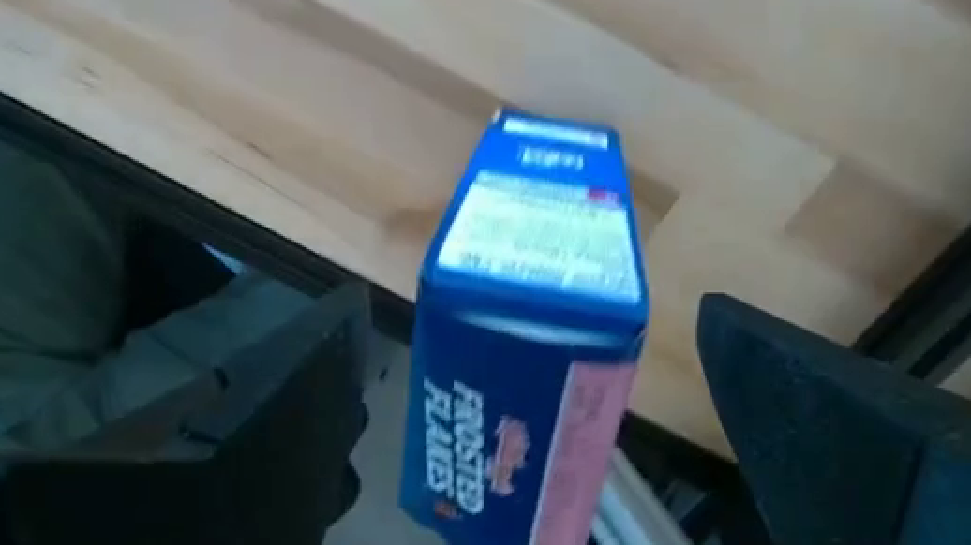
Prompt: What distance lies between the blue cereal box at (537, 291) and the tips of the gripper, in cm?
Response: 0.5 centimetres

